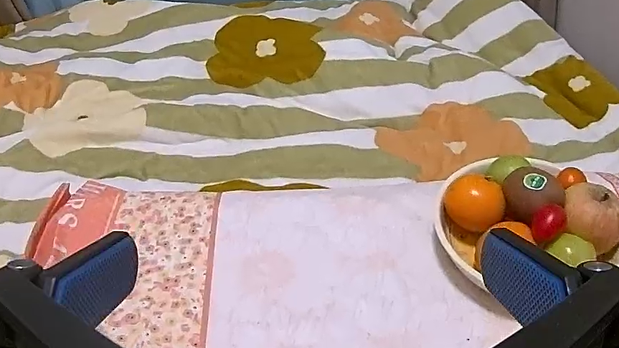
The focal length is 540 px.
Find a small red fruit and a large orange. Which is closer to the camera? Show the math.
Small red fruit: pixel (547, 222), depth ≈ 42.1 cm
Large orange: pixel (475, 203), depth ≈ 47.5 cm
Comparison: 42.1 < 47.5
Answer: small red fruit
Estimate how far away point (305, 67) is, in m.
1.10
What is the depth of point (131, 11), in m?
1.34
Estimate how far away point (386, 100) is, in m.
1.03
